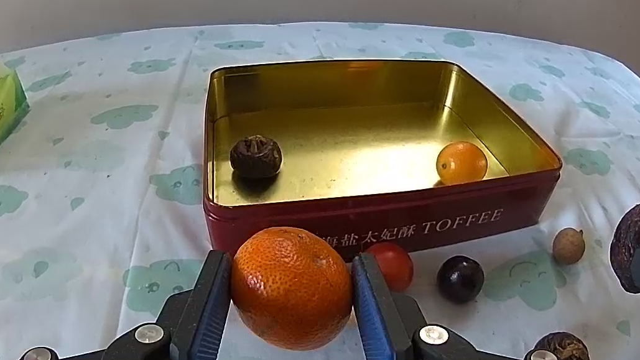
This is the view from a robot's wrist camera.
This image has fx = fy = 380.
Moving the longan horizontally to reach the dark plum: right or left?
Left
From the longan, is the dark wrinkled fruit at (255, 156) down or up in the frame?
Up
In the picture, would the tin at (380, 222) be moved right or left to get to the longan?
Right
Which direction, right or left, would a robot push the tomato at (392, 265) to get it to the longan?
Right
